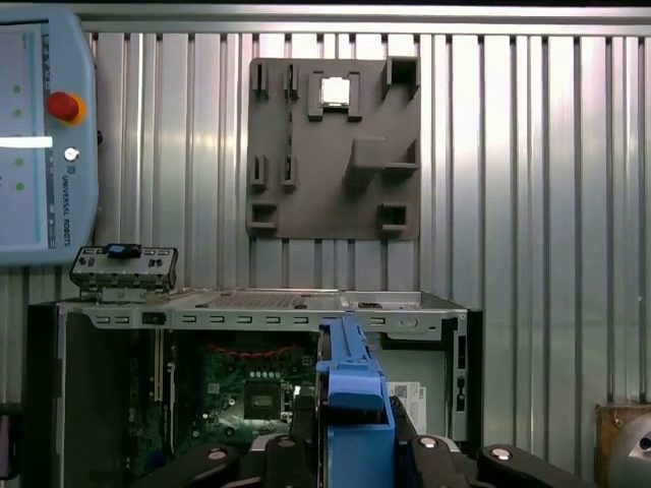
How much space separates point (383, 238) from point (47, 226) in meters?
0.385

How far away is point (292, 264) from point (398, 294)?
5.13 inches

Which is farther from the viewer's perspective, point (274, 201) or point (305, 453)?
point (274, 201)

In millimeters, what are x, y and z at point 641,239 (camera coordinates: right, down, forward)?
(388, -11, 488)

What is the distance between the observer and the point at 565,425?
48.5 cm

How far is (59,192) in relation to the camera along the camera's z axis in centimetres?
44.5

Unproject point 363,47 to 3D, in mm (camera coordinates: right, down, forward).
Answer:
(46, -246, 489)

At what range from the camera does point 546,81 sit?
0.493m

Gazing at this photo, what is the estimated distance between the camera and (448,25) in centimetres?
49.1

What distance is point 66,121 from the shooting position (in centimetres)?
44.3

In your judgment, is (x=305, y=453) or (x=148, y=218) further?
(x=148, y=218)

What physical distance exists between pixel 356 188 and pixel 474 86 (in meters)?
0.194

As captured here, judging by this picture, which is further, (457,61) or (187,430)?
(457,61)

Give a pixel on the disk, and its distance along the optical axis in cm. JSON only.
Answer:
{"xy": [351, 390], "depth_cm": 12.7}

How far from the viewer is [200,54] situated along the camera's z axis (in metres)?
0.489

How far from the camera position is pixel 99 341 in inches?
15.39

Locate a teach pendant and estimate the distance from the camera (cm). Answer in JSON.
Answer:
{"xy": [46, 133], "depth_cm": 44.8}

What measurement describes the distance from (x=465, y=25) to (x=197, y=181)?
0.380m

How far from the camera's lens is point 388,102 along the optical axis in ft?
1.580
